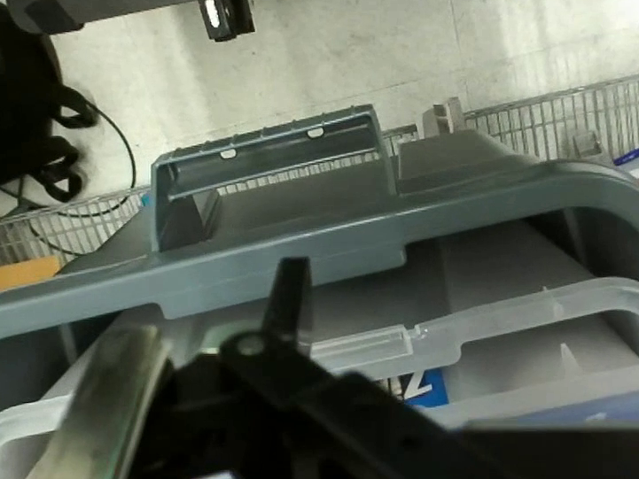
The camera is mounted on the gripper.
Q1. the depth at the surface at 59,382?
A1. 41.5 centimeters

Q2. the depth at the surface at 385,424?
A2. 8.9 centimeters

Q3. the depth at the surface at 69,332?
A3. 48.1 centimeters

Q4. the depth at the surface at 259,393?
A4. 10.5 centimeters

